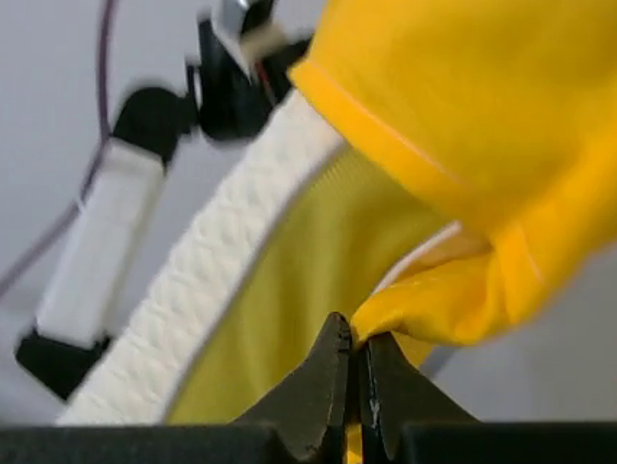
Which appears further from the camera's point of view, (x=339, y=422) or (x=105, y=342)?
(x=105, y=342)

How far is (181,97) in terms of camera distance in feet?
1.71

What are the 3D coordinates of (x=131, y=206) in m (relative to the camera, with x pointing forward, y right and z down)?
(0.528, -0.158, -0.023)

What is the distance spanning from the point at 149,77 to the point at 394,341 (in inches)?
26.55

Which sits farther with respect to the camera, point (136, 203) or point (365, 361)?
point (136, 203)

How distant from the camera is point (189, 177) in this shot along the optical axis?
0.74 meters

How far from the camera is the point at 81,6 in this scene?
0.73 meters

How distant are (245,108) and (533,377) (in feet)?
1.45

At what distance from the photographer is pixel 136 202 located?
0.53 m

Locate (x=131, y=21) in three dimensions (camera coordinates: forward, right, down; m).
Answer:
(0.718, -0.216, -0.258)

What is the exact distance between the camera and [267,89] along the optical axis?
18.73 inches

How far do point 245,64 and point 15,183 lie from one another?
18.26 inches

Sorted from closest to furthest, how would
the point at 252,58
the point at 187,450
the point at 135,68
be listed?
the point at 187,450
the point at 252,58
the point at 135,68

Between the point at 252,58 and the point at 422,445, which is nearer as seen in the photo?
the point at 422,445

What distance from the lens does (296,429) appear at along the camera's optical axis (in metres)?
0.07

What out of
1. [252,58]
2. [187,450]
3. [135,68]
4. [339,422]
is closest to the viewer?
[187,450]

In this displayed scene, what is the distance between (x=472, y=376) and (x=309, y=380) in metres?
0.71

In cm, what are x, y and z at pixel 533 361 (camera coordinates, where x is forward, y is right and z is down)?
(65.4, 26.8, 15.4)

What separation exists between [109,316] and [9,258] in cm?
35.8

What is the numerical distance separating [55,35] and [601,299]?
734 mm

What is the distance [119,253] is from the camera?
0.53m

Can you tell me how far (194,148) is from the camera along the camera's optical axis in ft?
2.42

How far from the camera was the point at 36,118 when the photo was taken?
0.77 metres
